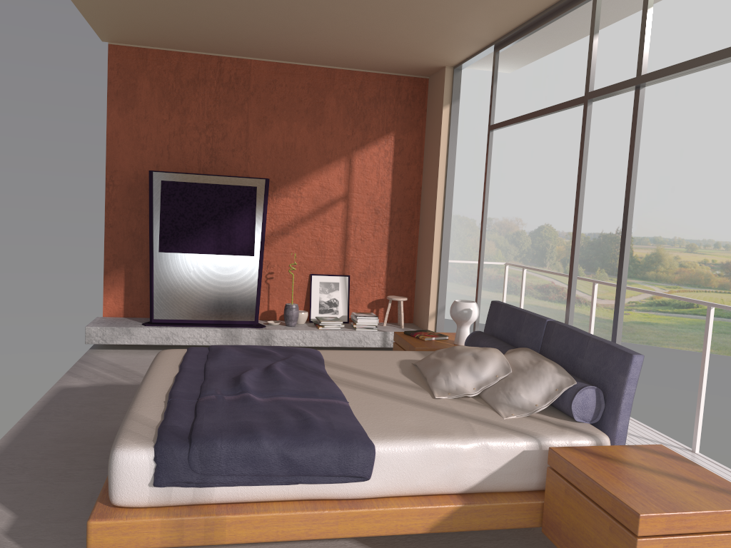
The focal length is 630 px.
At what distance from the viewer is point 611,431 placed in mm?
3059

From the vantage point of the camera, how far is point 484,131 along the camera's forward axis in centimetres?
2380

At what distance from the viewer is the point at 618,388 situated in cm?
305

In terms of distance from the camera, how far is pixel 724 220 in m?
20.4

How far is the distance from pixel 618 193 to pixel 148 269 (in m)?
18.7

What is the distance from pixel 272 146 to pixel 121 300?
2354 millimetres

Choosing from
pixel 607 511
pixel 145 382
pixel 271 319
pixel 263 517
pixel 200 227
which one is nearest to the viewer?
pixel 607 511

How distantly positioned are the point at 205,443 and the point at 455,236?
22.5 metres

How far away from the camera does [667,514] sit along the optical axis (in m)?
2.17

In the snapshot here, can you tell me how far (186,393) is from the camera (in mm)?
3162

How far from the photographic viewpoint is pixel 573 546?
2534mm

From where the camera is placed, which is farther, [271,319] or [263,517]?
[271,319]

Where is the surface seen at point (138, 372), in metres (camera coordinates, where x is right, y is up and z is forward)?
(-2.04, -0.89, 5.68)

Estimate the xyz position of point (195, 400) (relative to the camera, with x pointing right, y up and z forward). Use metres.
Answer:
(-0.82, -0.61, 3.05)

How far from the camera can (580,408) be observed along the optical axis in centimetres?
309

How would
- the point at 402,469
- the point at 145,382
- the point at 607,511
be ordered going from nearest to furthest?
the point at 607,511, the point at 402,469, the point at 145,382

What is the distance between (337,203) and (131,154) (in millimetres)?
2270

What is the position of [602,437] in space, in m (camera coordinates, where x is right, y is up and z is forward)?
(1.10, -0.76, 2.94)

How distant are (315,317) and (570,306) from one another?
133 inches

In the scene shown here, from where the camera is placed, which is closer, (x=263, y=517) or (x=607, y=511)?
(x=607, y=511)

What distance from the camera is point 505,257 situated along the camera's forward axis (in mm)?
23684

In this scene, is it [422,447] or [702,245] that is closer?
[422,447]

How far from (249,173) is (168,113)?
1050 mm
